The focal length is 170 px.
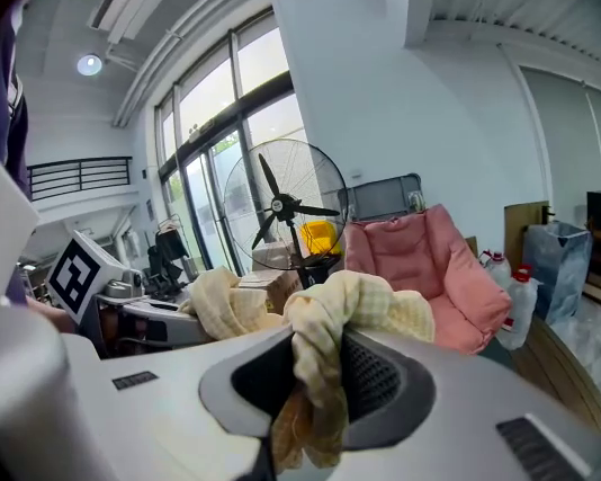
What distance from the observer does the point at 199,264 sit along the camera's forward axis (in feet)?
10.443

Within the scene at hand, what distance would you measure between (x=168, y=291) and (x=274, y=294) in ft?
9.202

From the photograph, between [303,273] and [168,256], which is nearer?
[303,273]

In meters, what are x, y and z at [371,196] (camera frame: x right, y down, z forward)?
(0.576, -0.359, 1.282)

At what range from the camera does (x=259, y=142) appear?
2131mm

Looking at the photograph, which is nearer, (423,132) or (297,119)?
(423,132)

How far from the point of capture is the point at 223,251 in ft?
9.257

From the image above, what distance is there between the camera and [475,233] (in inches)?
43.91

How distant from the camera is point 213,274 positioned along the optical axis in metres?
0.177

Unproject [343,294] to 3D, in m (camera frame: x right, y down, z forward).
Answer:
(0.027, 0.034, 0.102)

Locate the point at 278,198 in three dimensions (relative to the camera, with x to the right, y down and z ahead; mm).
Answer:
(-129, -241, 972)

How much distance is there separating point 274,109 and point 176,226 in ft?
9.096

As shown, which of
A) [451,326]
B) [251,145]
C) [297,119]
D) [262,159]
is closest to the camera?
[451,326]

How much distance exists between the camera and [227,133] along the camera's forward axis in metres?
2.262

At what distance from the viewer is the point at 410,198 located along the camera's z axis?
1.122 m

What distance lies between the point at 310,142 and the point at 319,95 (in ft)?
1.677

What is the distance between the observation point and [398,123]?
1.186 meters

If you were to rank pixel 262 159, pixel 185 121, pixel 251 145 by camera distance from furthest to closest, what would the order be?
pixel 185 121 > pixel 251 145 > pixel 262 159

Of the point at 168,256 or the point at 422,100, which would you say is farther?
the point at 168,256

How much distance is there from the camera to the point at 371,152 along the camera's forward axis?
1351mm

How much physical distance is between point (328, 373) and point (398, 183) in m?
1.424

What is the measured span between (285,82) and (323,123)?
0.956m

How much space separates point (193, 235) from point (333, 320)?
3651 mm
